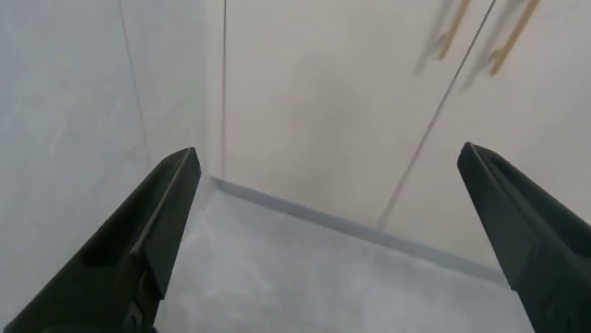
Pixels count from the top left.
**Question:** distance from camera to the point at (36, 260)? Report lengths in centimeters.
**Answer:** The depth is 39.3 cm.

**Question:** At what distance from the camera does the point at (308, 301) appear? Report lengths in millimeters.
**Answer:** Looks like 776 mm.

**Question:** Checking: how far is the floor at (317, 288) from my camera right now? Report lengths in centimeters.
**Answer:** 80.0 cm.

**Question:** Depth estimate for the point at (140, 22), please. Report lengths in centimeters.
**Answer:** The depth is 44.0 cm.

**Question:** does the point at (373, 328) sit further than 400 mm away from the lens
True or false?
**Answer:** true

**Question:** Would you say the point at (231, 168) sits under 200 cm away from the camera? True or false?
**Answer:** true

